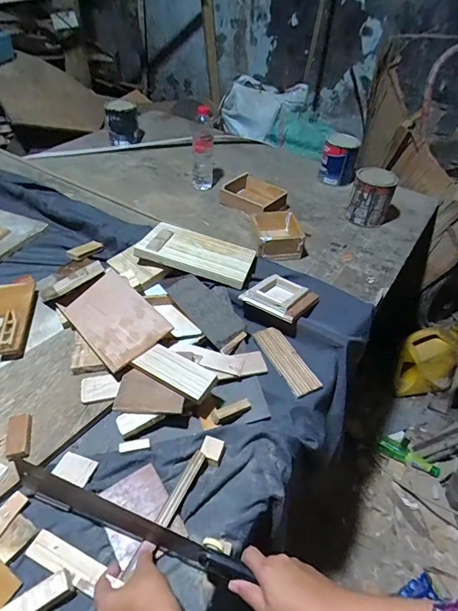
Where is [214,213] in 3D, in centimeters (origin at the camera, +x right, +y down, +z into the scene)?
(-4.0, -26.5, 111.0)

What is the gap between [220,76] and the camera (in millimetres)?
2483

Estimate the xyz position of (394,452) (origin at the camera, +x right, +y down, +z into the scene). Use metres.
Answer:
(0.563, 0.500, 1.309)

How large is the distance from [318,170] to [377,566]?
48.80 inches

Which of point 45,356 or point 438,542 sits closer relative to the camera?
point 45,356

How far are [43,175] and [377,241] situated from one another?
3.372ft

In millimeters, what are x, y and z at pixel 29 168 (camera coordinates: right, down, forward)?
(-638, -436, 1232)

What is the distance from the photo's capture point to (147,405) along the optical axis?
1.939ft

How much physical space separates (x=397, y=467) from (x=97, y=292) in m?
1.131

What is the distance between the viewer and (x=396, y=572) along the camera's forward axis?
3.628ft

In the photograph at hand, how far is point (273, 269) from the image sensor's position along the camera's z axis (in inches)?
33.56

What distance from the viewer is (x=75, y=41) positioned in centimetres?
229.2

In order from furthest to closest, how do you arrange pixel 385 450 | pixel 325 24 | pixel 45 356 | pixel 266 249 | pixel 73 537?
pixel 325 24, pixel 385 450, pixel 266 249, pixel 45 356, pixel 73 537

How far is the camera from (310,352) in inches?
27.54

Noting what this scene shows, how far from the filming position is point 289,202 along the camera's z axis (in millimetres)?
1159

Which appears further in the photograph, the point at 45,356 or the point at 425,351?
the point at 425,351

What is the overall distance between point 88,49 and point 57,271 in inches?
86.70

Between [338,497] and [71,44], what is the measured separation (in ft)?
8.952

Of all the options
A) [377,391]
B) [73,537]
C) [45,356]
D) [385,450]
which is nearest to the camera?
[73,537]

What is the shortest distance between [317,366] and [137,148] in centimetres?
107.5

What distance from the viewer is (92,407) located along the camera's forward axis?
615 mm

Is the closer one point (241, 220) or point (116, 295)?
point (116, 295)

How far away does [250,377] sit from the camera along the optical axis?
2.209 feet
